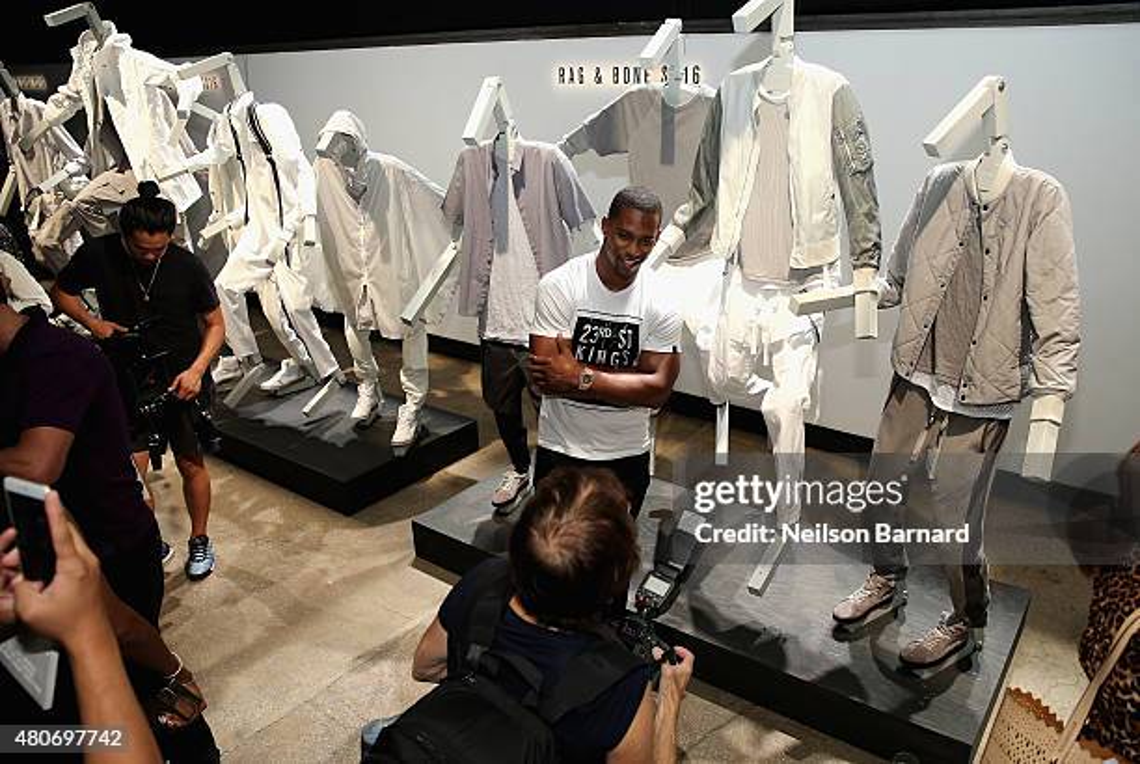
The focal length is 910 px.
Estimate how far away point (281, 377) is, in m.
5.36
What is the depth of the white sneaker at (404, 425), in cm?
457.8
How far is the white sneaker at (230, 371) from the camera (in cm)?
557.8
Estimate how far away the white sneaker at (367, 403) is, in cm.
481.6
